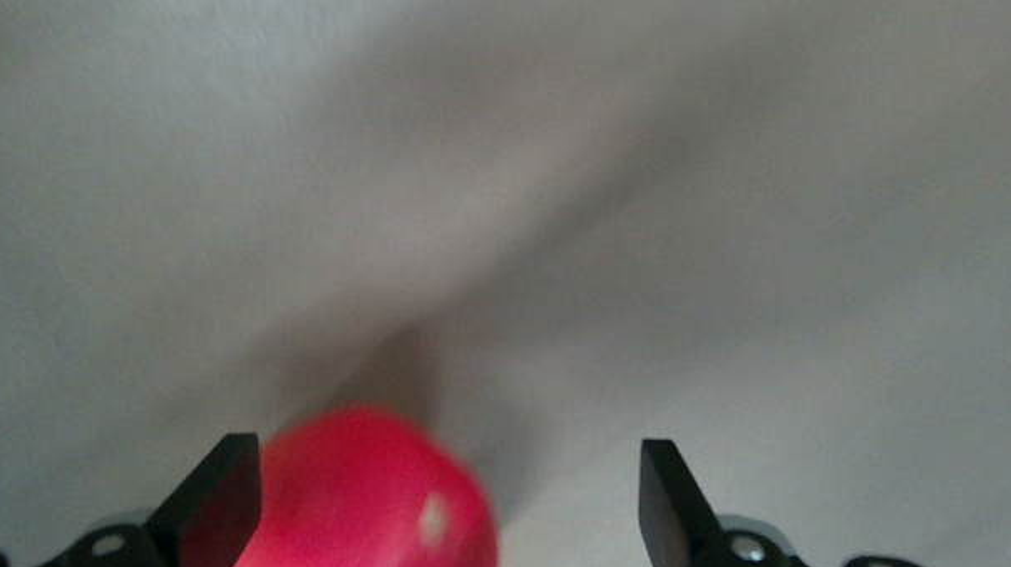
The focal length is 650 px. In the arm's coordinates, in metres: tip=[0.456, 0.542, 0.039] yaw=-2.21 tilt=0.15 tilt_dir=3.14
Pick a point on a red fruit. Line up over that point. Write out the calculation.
Red fruit: pixel (377, 526)
Where the gripper would land: (450, 371)
Gap right in the picture ≈ -0.020 m
Gap up in the picture ≈ -0.016 m
Picture right, in the arm's axes = (cos(yaw), sin(yaw)) = (cos(-2.21), sin(-2.21)) = (-0.597, -0.803)
Picture up, in the arm's axes = (-sin(yaw), cos(yaw)) = (0.803, -0.597)
Move = gap right · picture right + gap up · picture up = -0.020 · (-0.597, -0.803) + (-0.016) · (0.803, -0.597) = (-0.001, 0.026) m
Target = tip + move = (0.456, 0.542) + (-0.001, 0.026) = (0.455, 0.568) m
Distance to move = √((-0.001)² + 0.026²) = 0.026 m
Lined up to begin with (within 0.02 m)? 0.026 ≥ 0.02, so no
